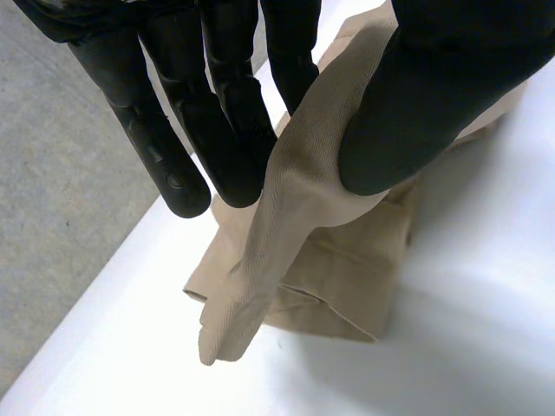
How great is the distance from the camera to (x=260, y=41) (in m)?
0.78

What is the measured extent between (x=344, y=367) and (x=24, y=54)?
2.178 ft

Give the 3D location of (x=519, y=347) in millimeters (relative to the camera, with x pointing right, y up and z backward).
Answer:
(199, -113, -278)

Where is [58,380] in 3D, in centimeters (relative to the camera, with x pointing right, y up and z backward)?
(-34.3, -26.6, -52.7)

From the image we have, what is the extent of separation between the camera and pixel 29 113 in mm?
562

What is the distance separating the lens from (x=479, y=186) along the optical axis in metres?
0.38

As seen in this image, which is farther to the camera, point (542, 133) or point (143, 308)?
point (143, 308)

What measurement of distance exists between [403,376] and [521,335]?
4.06 inches

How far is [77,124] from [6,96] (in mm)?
103

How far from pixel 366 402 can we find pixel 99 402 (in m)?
0.37

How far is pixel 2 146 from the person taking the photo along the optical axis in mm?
548

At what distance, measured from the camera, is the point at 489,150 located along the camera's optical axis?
0.40 m

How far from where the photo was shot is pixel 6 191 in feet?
1.83

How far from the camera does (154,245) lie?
1.996 ft

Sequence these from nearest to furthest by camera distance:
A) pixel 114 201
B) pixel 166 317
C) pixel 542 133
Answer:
pixel 542 133 → pixel 166 317 → pixel 114 201

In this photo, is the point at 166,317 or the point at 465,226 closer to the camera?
the point at 465,226

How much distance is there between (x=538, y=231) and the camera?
12.63 inches

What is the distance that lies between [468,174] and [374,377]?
0.816ft

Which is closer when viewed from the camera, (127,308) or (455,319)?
(455,319)

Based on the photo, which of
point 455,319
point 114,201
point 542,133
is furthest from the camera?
point 114,201

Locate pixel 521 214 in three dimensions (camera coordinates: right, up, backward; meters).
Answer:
(0.244, -0.004, -0.339)

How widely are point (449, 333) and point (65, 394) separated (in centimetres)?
53.3

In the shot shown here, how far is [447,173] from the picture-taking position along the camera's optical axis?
0.41 m
